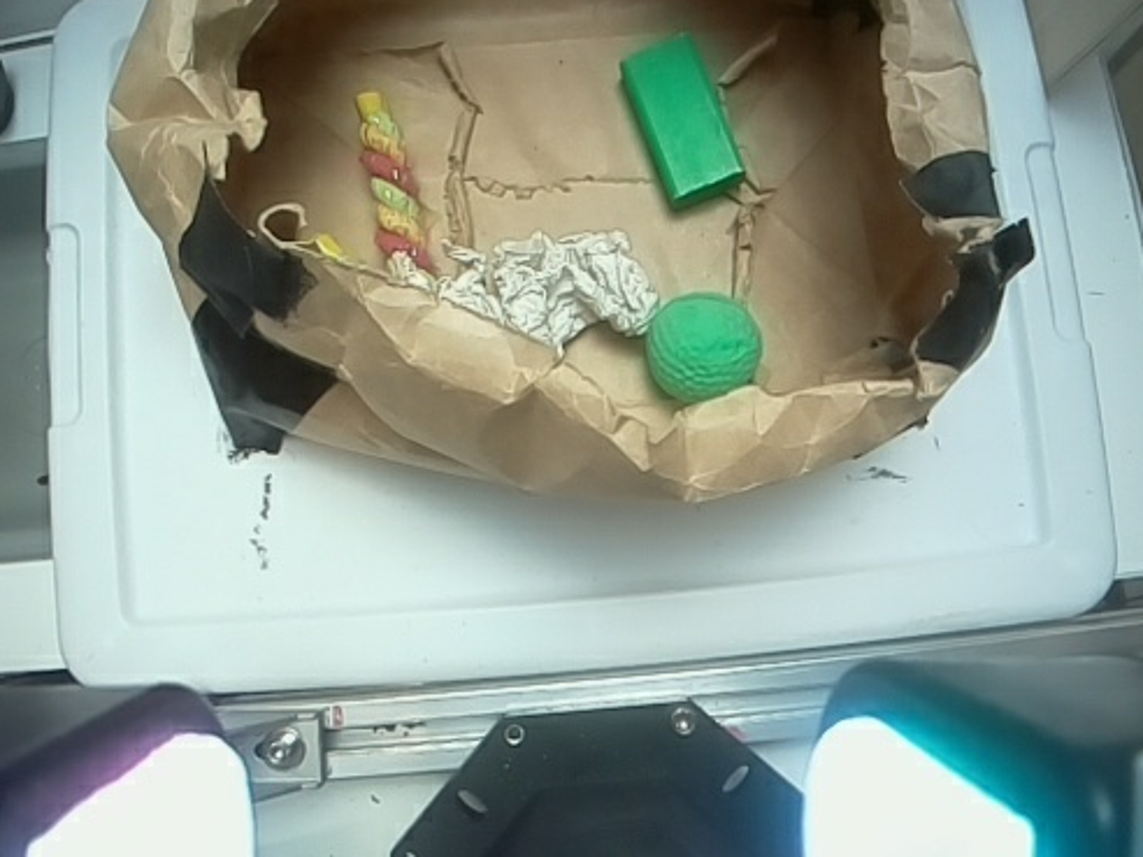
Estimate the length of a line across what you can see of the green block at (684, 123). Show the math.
Real size ≈ 6.6 cm
Edges: (653, 45), (715, 198)
Apparent size = √((715 − 653)² + (198 − 45)²) = 165 px
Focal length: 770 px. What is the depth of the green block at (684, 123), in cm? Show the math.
Depth = focal length × real size / apparent size = 770 × 6.6 / 165 = 30.8 cm
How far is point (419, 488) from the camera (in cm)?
29.0
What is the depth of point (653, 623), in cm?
28.4
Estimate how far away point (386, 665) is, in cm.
28.3
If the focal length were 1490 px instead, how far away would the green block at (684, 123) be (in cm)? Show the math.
Depth = focal length × real size / apparent size = 1490 × 6.6 / 165 = 59.6 cm
